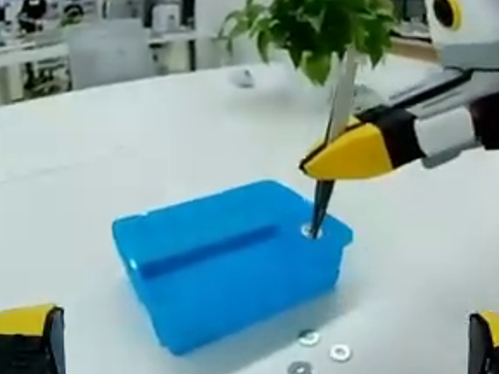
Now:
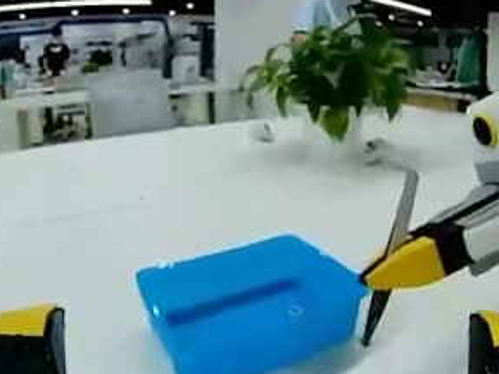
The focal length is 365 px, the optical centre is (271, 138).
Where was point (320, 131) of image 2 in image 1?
[301, 77]
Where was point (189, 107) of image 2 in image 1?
[169, 56]
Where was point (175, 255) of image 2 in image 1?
[152, 204]
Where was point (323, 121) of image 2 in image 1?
[305, 67]
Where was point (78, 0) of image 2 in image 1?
out of view
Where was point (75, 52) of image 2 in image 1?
[54, 6]
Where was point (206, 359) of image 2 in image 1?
[185, 313]
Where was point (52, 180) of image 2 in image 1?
[31, 134]
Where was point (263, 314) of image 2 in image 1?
[244, 263]
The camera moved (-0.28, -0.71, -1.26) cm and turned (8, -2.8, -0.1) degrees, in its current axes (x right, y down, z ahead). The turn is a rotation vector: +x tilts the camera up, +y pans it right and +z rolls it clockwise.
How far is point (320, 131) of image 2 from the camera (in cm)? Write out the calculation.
In image 1: (301, 77)
Lens distortion: small
Without the rotation = (301, 77) rotated by (-8, 2.8, 0.1) degrees = (319, 128)
Shift in y = 128 − 131 = -3 px, too small to triangulate
Estimated depth ≈ 84.3 cm
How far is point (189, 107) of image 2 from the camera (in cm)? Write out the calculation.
In image 1: (169, 56)
Lens distortion: small
Without the rotation = (169, 56) rotated by (-8, 2.8, 0.1) degrees = (190, 109)
Shift in y = 109 − 107 = 2 px, too small to triangulate
Estimated depth ≈ 401.3 cm
